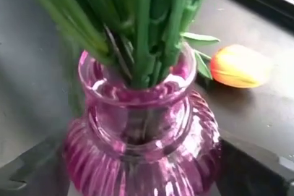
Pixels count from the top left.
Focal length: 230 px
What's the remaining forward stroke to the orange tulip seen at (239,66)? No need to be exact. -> 9 cm
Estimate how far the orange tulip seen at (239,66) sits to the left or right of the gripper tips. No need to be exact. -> right: 8 cm
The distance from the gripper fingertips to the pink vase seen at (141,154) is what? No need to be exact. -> 3 cm
